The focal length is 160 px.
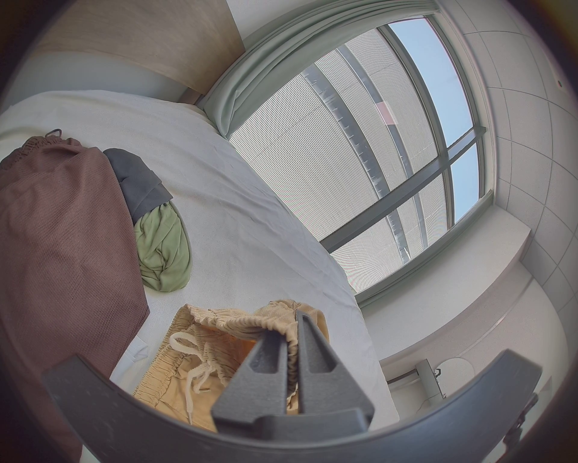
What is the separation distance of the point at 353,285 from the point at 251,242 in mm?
1832

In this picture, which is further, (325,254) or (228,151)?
(325,254)

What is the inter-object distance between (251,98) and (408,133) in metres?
1.353

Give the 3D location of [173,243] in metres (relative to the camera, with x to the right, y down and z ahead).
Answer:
(-0.177, 0.018, 0.204)

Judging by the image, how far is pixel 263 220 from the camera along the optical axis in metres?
0.638

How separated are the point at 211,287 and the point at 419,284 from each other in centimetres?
225.2

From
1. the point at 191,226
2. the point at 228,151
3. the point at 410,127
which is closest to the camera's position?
the point at 191,226

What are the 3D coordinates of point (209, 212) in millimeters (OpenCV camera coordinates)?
(-204, -50, 374)

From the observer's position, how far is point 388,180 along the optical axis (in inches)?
51.16

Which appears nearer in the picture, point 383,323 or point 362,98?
point 362,98

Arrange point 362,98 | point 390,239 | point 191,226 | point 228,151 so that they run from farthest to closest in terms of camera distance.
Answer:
point 390,239
point 362,98
point 228,151
point 191,226

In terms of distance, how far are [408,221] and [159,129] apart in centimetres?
204.3

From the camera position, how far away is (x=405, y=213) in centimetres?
139.2

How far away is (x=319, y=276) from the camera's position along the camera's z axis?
0.823 metres

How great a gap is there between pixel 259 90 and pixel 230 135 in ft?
1.128

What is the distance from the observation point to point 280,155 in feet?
3.559

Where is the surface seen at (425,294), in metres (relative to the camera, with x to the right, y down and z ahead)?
(1.651, 0.749, 1.420)

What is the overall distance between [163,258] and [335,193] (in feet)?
4.380

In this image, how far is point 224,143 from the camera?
81.6 cm

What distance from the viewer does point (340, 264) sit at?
64.64 inches

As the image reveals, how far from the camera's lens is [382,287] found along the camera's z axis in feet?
5.672

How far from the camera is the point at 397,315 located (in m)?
1.510

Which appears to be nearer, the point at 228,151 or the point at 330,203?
the point at 228,151
